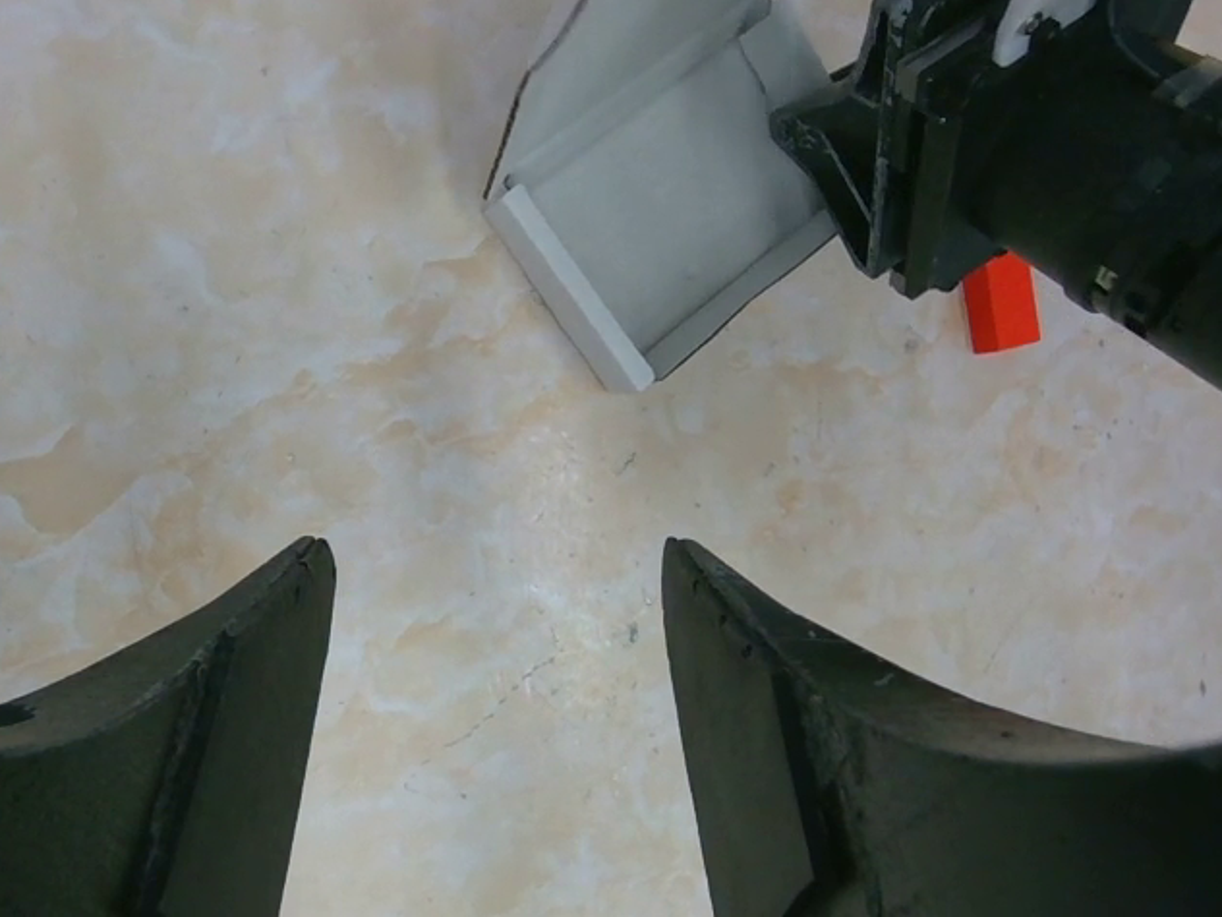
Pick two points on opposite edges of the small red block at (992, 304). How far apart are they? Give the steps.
True size ≈ 2.8 cm
Endpoints: (965, 308), (1034, 298)
Size in the image = √((1034 - 965)² + (308 - 298)²) = 70 px
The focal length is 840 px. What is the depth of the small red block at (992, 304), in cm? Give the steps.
Depth = focal length × true size / size in the image = 840 × 2.8 / 70 = 33.6 cm
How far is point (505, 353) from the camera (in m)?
0.294
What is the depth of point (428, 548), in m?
0.287
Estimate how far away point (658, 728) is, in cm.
31.7
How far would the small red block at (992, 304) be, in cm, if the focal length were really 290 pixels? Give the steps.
Depth = focal length × true size / size in the image = 290 × 2.8 / 70 = 11.6 cm
